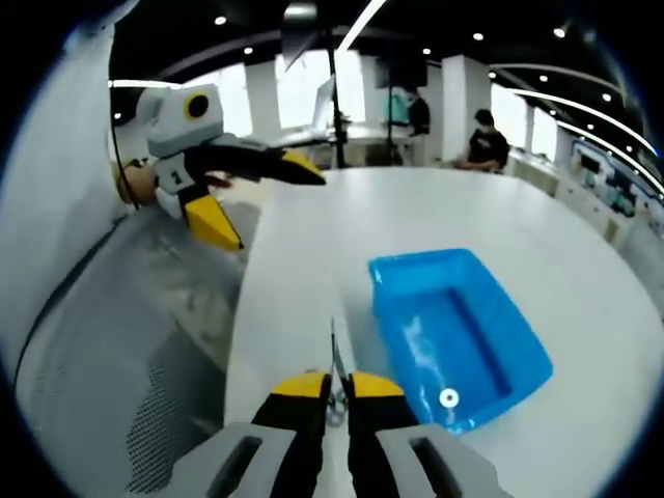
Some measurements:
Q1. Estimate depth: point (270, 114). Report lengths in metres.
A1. It's 3.156m away.

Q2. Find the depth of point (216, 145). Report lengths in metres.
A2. Maybe 0.170m.

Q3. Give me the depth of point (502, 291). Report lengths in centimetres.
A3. About 16.1cm.

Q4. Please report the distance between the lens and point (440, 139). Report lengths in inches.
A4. Roughly 131.0in.

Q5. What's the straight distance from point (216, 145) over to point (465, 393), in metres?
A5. My estimate is 0.324m.

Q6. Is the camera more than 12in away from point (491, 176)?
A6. yep

